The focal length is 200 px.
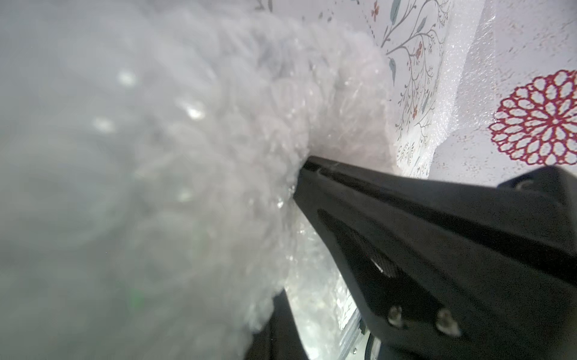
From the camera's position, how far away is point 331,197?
3.10 inches

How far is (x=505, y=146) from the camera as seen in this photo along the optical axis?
17.24 inches

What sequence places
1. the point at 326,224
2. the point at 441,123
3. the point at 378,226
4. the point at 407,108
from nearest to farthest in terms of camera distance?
1. the point at 378,226
2. the point at 326,224
3. the point at 407,108
4. the point at 441,123

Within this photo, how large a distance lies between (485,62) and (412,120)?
0.312 m

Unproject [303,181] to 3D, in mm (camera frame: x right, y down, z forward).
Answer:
(10, 1, 90)

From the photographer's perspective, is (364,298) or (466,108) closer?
(364,298)

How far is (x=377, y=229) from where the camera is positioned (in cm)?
6.7

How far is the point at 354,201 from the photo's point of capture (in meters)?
0.073

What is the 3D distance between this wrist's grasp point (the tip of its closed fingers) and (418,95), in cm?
29.0

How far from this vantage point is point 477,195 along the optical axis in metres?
0.060

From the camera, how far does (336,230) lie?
8.5cm

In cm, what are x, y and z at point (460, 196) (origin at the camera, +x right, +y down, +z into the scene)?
(5.5, 0.5, 6.1)

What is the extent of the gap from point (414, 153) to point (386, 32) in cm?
23.5

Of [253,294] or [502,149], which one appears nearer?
[253,294]

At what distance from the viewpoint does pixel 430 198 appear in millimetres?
64

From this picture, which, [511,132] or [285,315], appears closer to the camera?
[285,315]

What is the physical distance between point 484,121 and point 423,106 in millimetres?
289

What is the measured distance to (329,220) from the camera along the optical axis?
8.7 cm

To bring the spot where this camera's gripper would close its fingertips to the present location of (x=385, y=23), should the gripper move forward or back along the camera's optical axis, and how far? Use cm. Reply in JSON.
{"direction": "forward", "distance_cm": 6.3}

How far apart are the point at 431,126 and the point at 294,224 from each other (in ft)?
1.309

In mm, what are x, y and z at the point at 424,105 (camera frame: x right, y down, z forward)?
(216, -101, 298)

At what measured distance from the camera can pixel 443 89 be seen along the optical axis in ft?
1.112

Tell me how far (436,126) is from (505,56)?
0.621 feet

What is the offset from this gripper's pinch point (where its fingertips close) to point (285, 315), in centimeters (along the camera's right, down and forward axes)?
(0.2, -0.5, -2.4)

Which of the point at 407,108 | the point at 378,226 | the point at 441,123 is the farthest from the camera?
the point at 441,123
